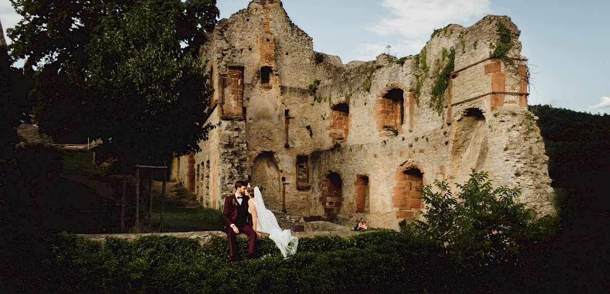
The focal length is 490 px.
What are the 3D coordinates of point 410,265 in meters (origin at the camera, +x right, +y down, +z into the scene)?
(1.75, 1.96, 8.16)

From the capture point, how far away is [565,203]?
12461 millimetres

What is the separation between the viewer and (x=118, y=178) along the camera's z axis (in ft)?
74.7

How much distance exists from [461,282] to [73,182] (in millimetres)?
15469

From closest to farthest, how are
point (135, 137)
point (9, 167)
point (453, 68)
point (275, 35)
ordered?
point (9, 167), point (135, 137), point (453, 68), point (275, 35)

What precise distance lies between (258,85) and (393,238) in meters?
13.7

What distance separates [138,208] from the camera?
37.1 ft

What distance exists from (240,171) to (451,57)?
7751mm

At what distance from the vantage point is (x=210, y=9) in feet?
77.7

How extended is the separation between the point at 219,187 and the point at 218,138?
186 cm

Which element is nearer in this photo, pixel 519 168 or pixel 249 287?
pixel 249 287

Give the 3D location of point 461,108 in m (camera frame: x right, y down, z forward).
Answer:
(4.32, -1.08, 13.61)

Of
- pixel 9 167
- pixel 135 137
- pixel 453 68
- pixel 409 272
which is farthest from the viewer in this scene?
pixel 453 68

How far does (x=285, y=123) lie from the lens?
21422 millimetres

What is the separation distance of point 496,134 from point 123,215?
922 cm

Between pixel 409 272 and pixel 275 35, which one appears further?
pixel 275 35

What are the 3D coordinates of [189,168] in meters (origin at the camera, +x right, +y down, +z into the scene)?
(-5.52, 1.03, 23.56)

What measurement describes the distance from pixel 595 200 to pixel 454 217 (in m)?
6.00

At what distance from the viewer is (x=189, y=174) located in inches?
932

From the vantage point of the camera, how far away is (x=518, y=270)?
8.31m

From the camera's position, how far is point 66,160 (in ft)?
83.6

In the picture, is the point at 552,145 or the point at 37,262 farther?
the point at 552,145

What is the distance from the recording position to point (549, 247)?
888 cm
